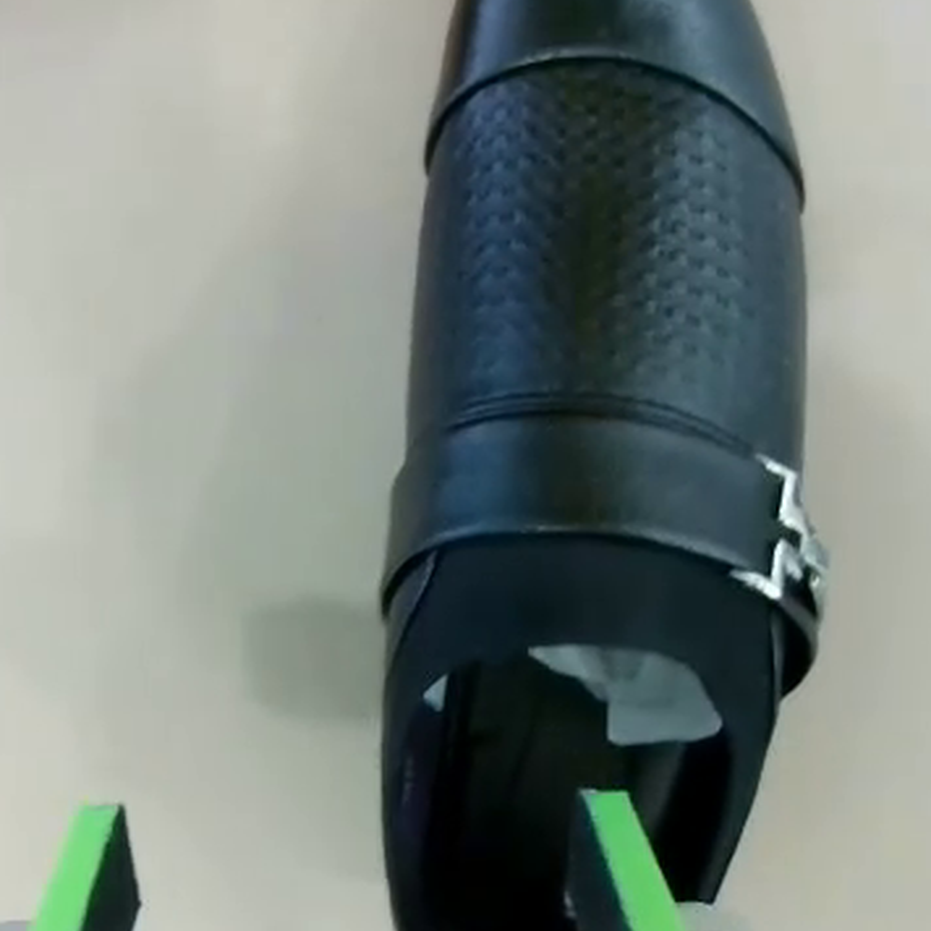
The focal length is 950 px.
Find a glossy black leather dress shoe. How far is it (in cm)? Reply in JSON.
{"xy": [605, 594], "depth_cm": 14.7}
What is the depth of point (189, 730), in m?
0.27
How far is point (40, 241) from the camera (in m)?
0.24
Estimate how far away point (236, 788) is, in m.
0.28
